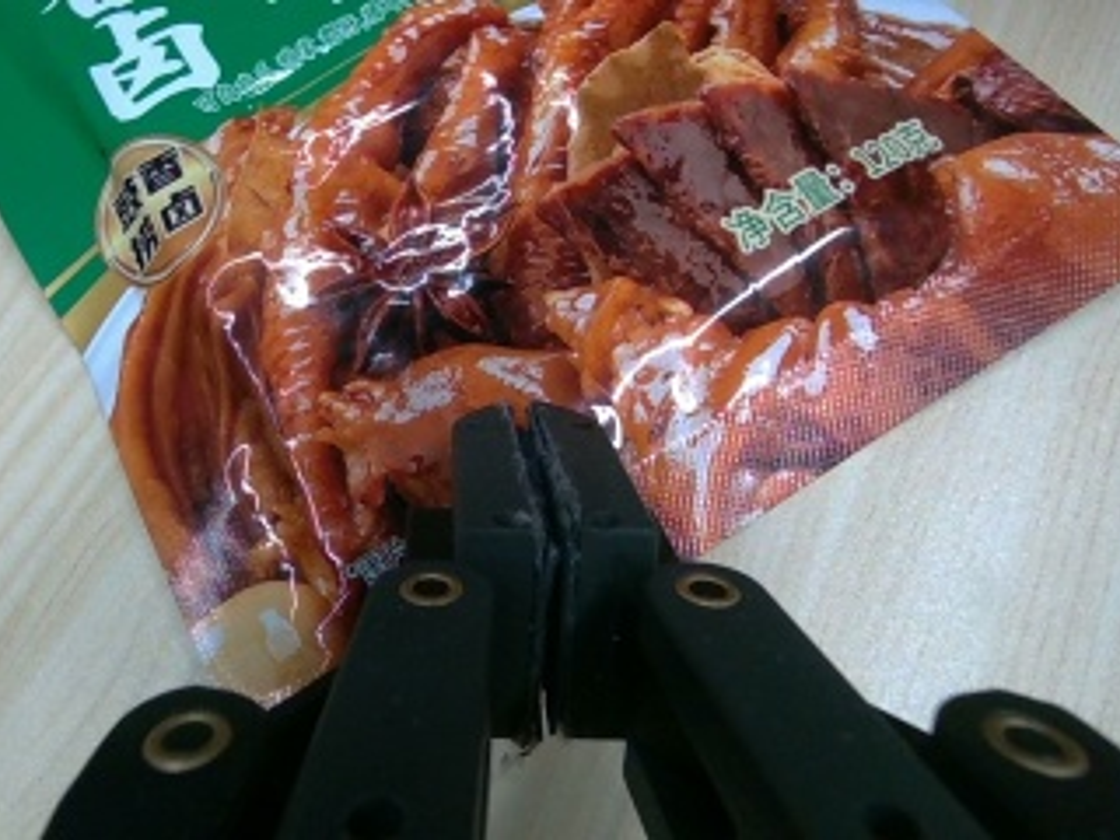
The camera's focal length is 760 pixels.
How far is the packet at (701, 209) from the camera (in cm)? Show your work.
Physical span ≈ 16.3 cm
Endpoints: (119, 452), (1027, 73)
Span in pixels = √((1027 − 119)² + (452 − 73)²) = 984 px
Distance = focal length × physical span / span in pixels = 760 × 16.3 / 984 = 12.6 cm
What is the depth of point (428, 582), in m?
0.071
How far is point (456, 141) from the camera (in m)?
0.125
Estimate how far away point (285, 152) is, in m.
0.127
